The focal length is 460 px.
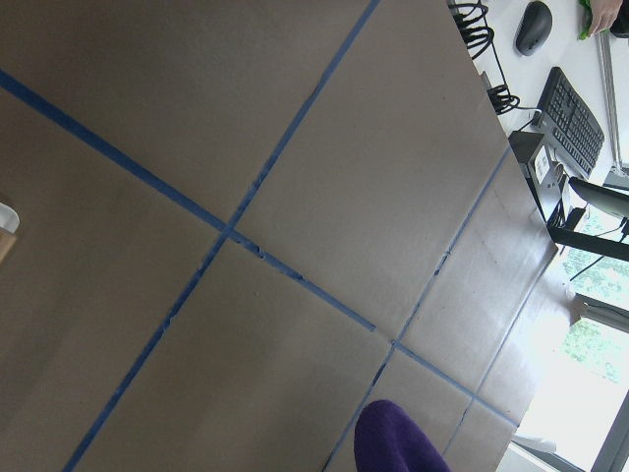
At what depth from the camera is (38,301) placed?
0.366 metres

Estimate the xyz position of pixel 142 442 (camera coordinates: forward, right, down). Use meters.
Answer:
(0.471, -0.178, 0.211)

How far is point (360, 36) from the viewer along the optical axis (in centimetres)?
50.9

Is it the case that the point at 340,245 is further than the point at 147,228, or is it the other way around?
the point at 340,245

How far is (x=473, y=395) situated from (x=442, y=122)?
0.650 m

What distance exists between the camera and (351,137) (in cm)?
54.3

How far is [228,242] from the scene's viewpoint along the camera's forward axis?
0.470 m

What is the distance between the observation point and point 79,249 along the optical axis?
1.232ft

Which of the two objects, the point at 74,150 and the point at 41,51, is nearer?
the point at 41,51

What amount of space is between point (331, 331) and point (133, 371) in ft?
0.881

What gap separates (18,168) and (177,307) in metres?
0.187

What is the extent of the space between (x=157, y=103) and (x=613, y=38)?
1.294 metres

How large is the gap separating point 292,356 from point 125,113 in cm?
35.2

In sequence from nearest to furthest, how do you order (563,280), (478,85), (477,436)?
(478,85)
(477,436)
(563,280)

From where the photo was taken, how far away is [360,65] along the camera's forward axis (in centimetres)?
52.1

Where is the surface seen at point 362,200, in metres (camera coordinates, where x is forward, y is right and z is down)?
(0.586, 0.060, -0.049)

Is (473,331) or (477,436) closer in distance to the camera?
(473,331)

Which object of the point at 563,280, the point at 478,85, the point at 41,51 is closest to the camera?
the point at 41,51

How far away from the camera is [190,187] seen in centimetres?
42.5

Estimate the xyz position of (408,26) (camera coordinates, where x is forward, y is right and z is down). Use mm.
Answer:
(552, 113, -257)

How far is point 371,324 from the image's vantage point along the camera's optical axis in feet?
2.229

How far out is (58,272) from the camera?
0.370 m

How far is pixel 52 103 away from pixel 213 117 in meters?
0.132
